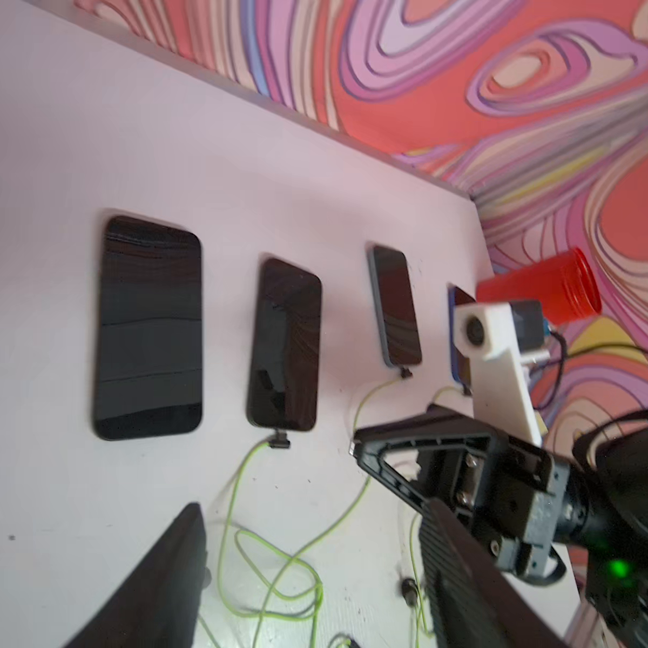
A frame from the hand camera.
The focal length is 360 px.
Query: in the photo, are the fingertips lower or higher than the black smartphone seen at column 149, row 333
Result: lower
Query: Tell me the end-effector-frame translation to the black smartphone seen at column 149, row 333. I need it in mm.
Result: left: 115 millimetres; down: 37 millimetres; forward: 163 millimetres
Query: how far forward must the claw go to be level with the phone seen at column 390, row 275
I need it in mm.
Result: 380 millimetres
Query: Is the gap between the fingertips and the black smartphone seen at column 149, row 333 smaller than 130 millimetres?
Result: no
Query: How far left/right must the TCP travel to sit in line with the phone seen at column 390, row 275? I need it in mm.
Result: right: 103 millimetres
